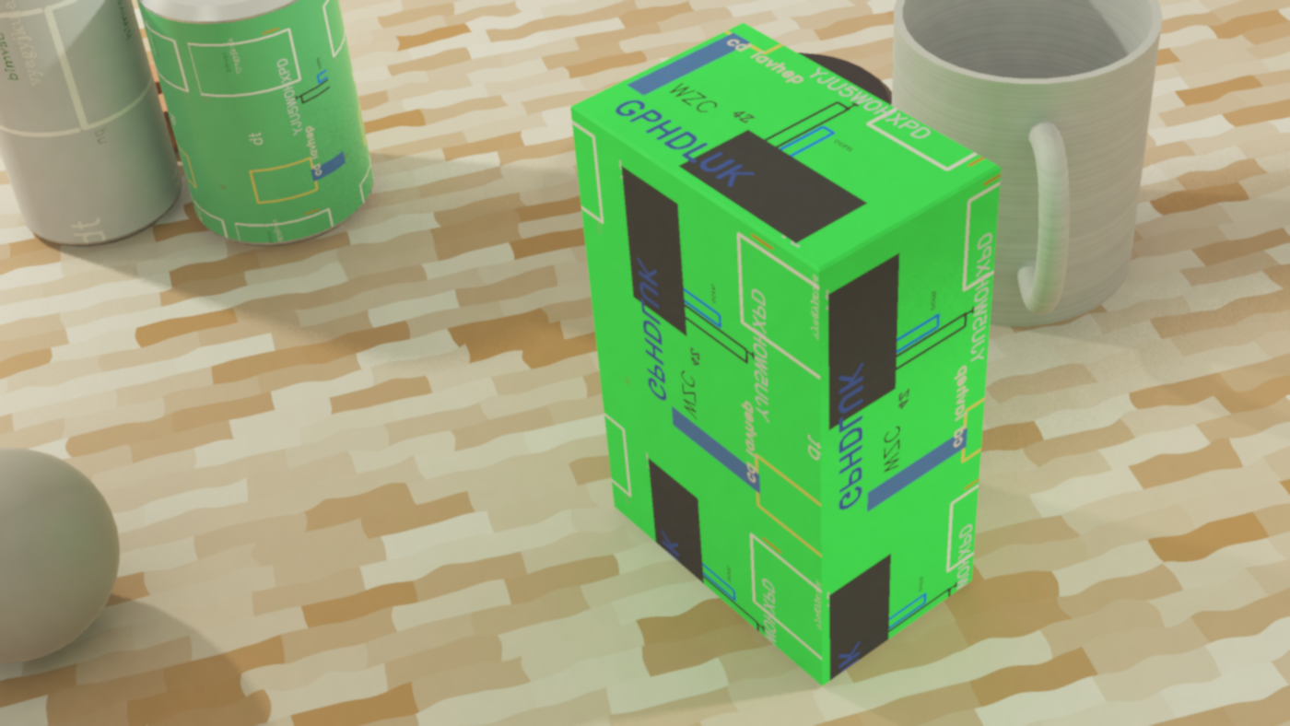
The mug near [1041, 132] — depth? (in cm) 61.6 centimetres
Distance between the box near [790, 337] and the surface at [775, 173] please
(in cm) 4.4 centimetres
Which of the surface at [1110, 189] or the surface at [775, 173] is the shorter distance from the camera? The surface at [775, 173]
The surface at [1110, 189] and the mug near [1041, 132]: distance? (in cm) 5.1 centimetres
